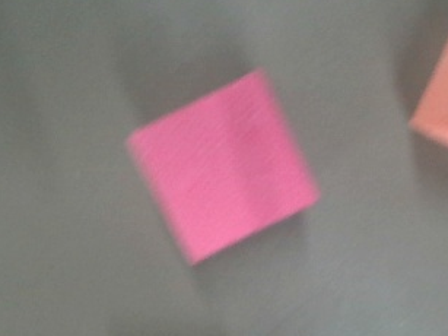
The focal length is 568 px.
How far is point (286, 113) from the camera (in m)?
0.289
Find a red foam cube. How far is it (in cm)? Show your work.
Location: (222, 164)
Opposite edges: (158, 202), (290, 134)
Size in pixels = √((290 - 158)² + (202 - 134)²) = 148 px
Actual size ≈ 6.1 cm
Distance = focal length × actual size / size in pixels = 568 × 6.1 / 148 = 23.4 cm
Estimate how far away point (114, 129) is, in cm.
28.6
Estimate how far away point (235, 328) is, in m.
0.307
